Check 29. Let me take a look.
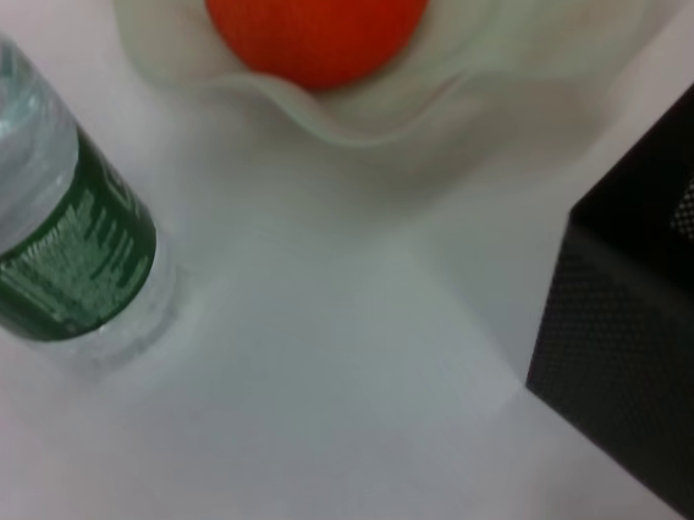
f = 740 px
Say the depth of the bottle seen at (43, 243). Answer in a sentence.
The camera is 184 mm from the bottle seen at (43, 243).
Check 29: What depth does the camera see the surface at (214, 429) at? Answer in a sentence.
I'd say 235 mm.
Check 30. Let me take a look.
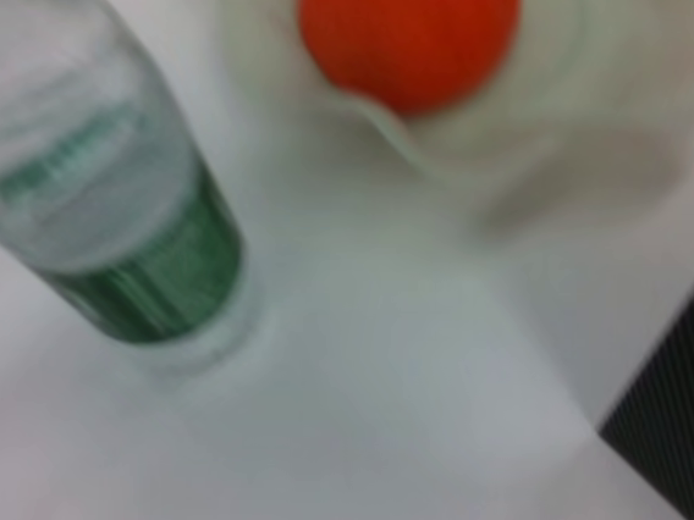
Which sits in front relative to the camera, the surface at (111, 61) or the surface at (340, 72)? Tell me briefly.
Looks like the surface at (111, 61).
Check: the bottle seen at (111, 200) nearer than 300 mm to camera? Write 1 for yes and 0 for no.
1
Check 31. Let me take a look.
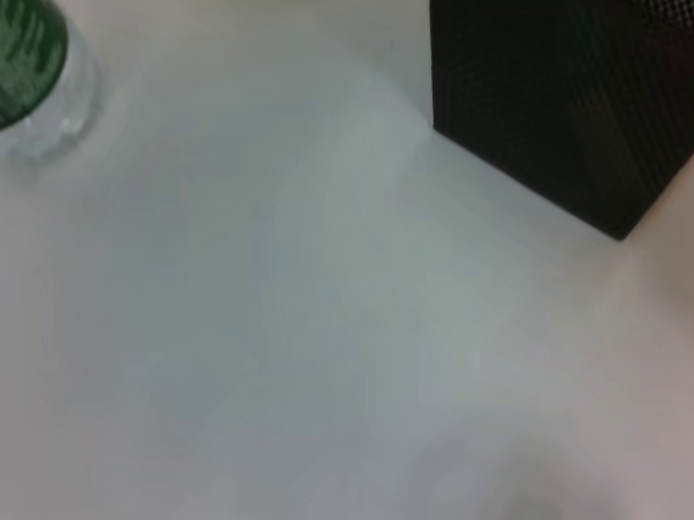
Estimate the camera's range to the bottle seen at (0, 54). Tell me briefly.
213 mm from the camera.
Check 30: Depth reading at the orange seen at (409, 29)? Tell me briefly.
Approximately 258 mm.
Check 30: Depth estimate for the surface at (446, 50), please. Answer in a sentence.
It's about 262 mm away.
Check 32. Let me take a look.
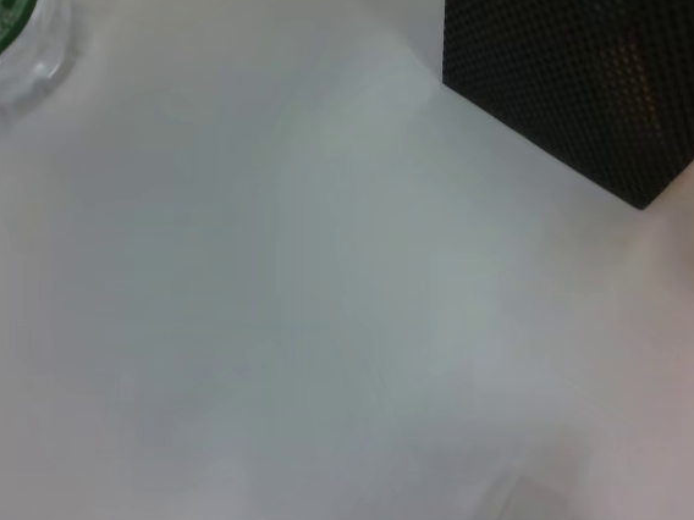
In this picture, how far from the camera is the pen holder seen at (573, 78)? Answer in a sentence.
I'd estimate 179 mm.
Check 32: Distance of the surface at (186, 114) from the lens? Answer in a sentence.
I'd say 236 mm.
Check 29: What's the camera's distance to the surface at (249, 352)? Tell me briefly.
245 mm from the camera.
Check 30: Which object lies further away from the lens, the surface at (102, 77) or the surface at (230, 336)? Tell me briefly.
the surface at (230, 336)
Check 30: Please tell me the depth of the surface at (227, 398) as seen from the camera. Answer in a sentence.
The camera is 254 mm from the surface at (227, 398).
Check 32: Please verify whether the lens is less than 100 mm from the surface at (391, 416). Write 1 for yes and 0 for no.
0
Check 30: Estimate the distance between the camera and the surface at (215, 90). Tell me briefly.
Close to 315 mm.
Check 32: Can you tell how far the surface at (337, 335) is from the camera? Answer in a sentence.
I'd estimate 214 mm.
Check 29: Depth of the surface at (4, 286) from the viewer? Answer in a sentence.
The depth is 189 mm.
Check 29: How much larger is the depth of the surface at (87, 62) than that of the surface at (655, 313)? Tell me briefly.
By about 179 mm.
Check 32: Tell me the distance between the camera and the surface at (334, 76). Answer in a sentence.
I'd say 233 mm.
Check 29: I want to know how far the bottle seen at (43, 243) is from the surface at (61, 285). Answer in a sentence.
My estimate is 18 mm.
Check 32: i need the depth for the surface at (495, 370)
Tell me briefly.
Depth: 206 mm.
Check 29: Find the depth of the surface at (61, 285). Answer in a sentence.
It's about 199 mm away.
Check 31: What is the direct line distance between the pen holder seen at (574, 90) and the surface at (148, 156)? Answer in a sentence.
It comes to 149 mm.
